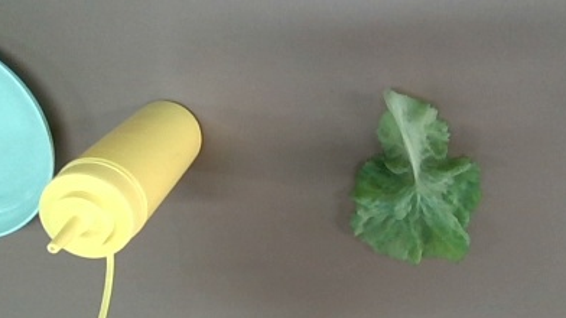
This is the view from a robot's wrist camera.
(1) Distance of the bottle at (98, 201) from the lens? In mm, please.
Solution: 348
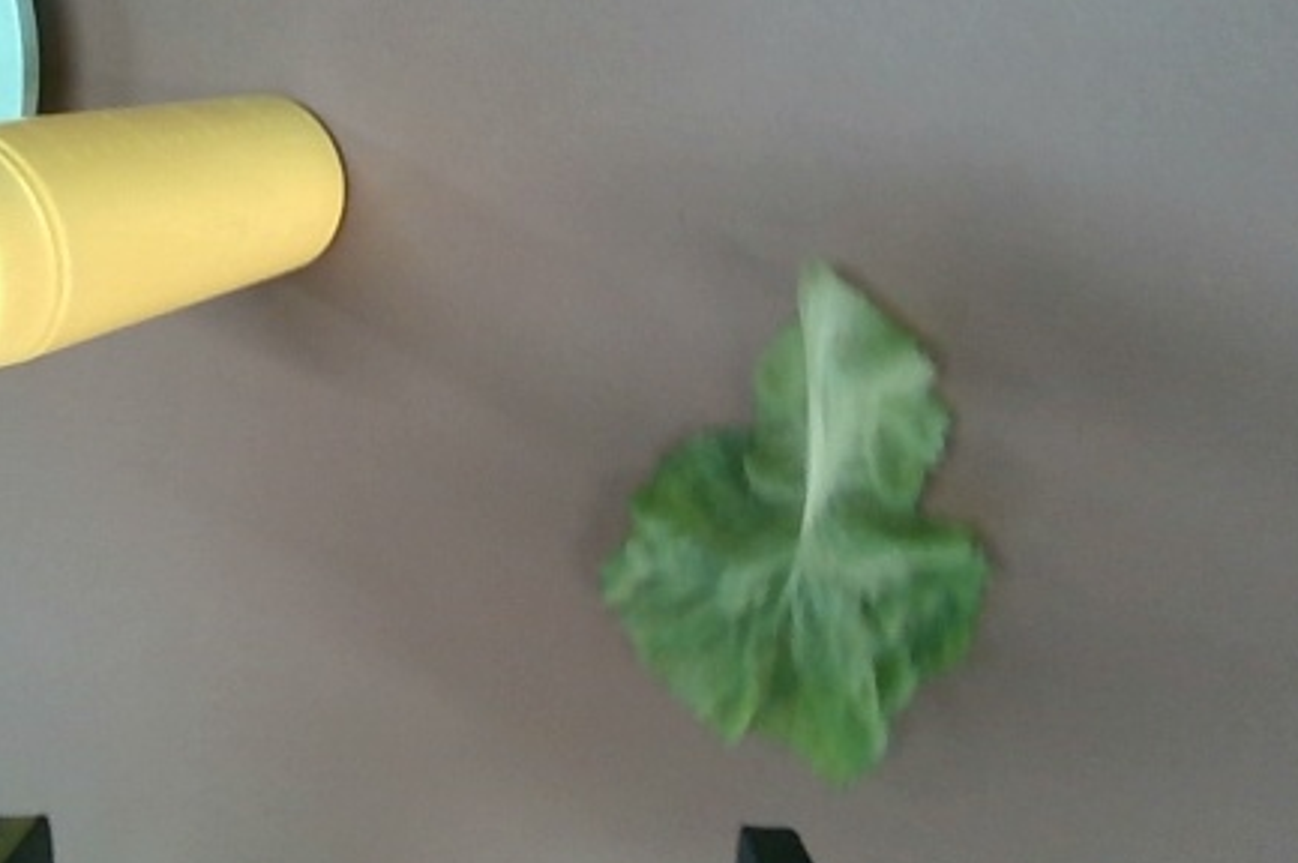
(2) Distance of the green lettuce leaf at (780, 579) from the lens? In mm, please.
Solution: 372
